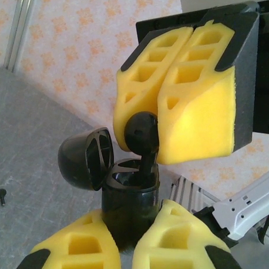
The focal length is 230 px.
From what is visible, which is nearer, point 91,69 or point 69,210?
point 69,210

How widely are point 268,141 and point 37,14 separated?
82.1cm

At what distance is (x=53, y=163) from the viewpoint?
0.55 metres

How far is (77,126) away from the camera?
728 millimetres

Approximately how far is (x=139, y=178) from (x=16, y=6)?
849mm

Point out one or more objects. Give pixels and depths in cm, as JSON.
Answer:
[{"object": "black charging case", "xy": [131, 198], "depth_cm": 7.3}, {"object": "black earbud", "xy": [141, 132], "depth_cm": 7.9}]

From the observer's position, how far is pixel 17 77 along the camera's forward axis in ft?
2.56

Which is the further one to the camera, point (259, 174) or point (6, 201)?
point (259, 174)

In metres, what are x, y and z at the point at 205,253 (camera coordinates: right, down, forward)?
(0.018, 0.030, 0.059)

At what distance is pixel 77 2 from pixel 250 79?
29.10 inches

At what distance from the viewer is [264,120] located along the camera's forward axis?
0.13m

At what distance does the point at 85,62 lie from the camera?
2.468 feet

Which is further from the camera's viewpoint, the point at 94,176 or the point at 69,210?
the point at 69,210

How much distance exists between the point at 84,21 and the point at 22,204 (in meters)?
0.56

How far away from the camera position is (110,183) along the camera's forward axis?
0.252ft

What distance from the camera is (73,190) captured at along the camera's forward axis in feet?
1.71

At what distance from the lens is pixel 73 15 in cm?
70.8

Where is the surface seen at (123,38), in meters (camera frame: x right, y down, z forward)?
(-0.033, -0.287, 0.692)
